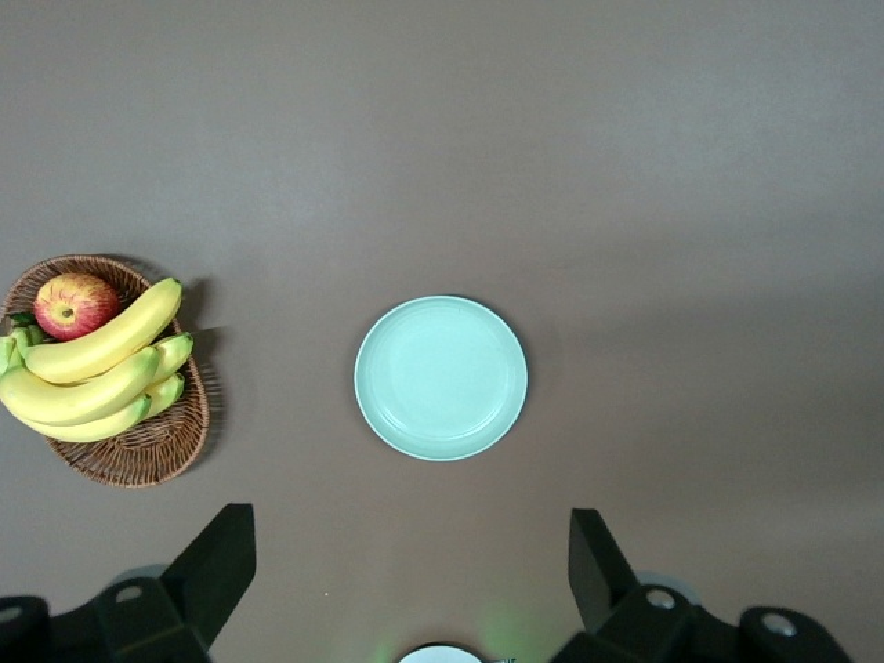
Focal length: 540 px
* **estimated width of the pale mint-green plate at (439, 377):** 0.202 meters
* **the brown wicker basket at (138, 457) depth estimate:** 0.646 meters
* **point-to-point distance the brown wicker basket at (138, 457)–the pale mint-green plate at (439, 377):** 0.379 meters
